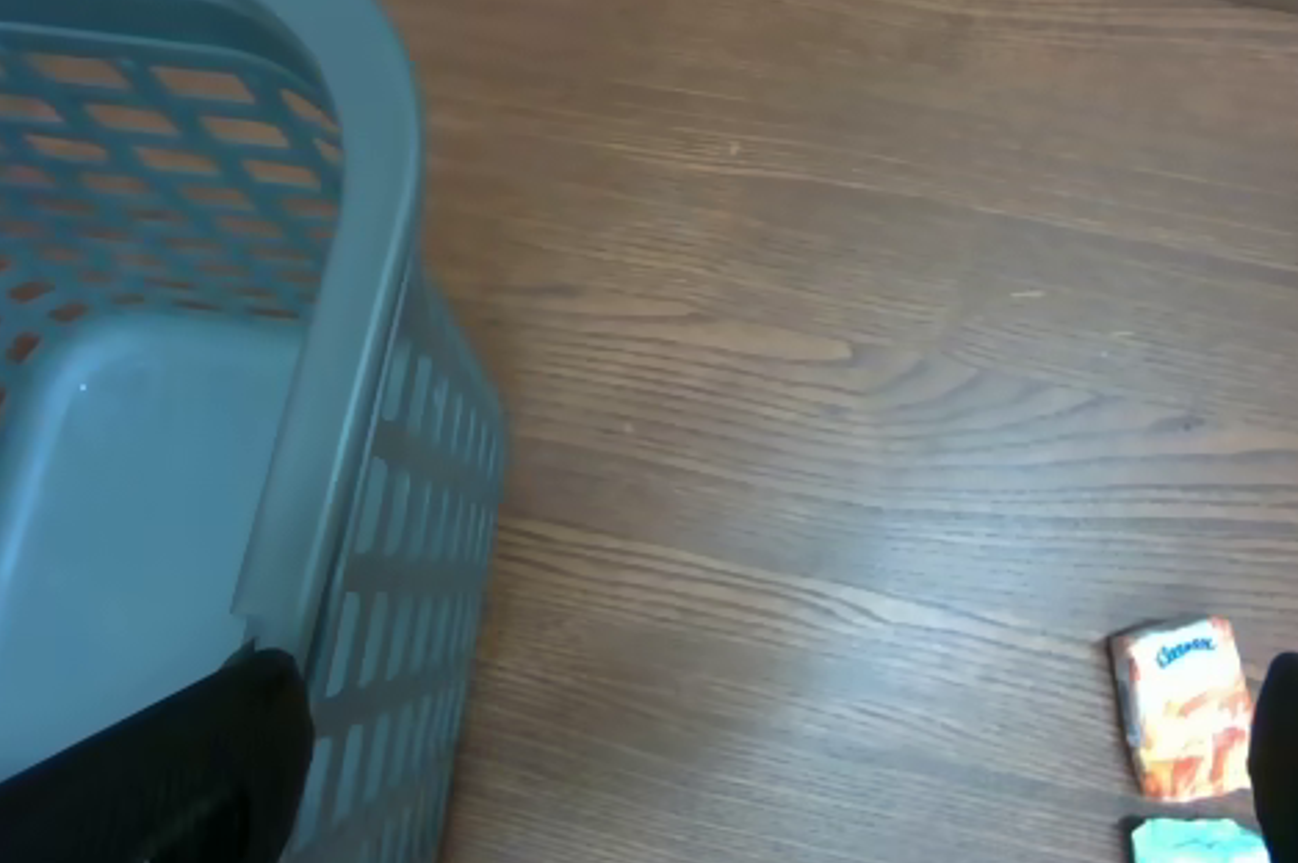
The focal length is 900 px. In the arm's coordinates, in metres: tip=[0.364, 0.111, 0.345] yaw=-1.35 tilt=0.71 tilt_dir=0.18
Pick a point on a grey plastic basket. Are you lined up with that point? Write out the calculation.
Grey plastic basket: at (195, 438)
Going straight down, the gripper lands at: (737, 639)
Gap right in the picture: about -0.261 m
Gap up in the picture: about 0.091 m
Picture right, in the arm's axes = (cos(yaw), sin(yaw)) = (cos(-1.35), sin(-1.35)) = (0.219, -0.976)
Picture up, in the arm's axes = (-sin(yaw), cos(yaw)) = (0.976, 0.219)
Move = gap right * picture right + gap up * picture up = -0.261 * (0.219, -0.976) + 0.091 * (0.976, 0.219) = (0.032, 0.275) m
Target = tip + move = (0.364, 0.111) + (0.032, 0.275) = (0.396, 0.386) m
Length of the move = sqrt(0.032^2 + 0.275^2) = 0.277 m
Lined up (within 0.02 m)? 0.277 >= 0.02, so no
